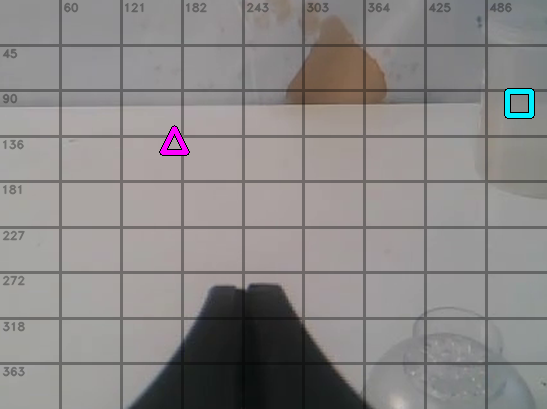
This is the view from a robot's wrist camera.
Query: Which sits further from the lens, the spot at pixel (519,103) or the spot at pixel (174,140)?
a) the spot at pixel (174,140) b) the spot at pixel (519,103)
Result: a
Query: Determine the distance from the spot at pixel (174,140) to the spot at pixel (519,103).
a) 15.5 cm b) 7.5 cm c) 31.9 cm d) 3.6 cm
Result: c
